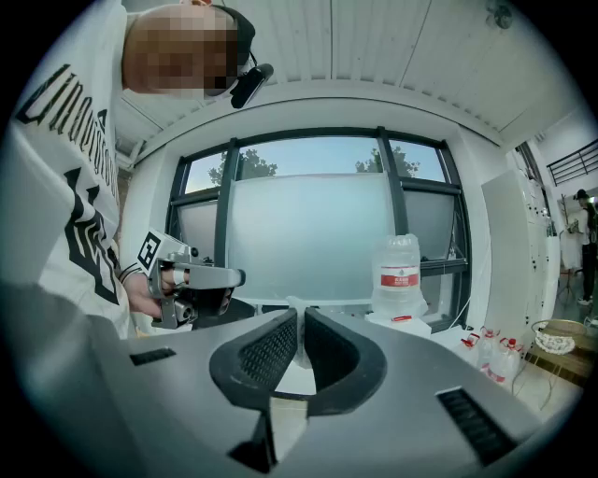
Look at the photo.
**Question:** Of the spot at pixel (214, 217) and the spot at pixel (363, 205), which has the smaller depth?
**Answer:** the spot at pixel (363, 205)

**Question:** How distant is the spot at pixel (363, 205) from the spot at pixel (274, 213)?
**Answer:** 2.9 feet

**Question:** Work out how far the spot at pixel (319, 181) is from the camera's viewpoint.
**Answer:** 4.4 feet

**Question:** Would the spot at pixel (256, 185) be more than 10 feet from the camera in this shot? True or false?
**Answer:** false

**Question:** What is the Euclidean distance between the spot at pixel (345, 131) and the spot at pixel (254, 248)?
**Answer:** 5.5 feet

